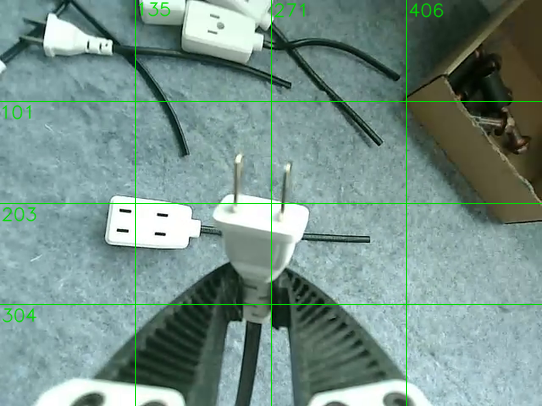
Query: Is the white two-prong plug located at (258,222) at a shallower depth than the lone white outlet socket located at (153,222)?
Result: yes
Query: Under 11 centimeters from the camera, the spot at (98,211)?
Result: no
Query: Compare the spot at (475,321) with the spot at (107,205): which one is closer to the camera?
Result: the spot at (107,205)
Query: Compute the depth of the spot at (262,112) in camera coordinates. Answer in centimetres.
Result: 28.8 centimeters
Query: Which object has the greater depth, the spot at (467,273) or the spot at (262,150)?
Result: the spot at (467,273)
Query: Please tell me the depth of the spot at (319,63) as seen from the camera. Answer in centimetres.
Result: 31.0 centimeters
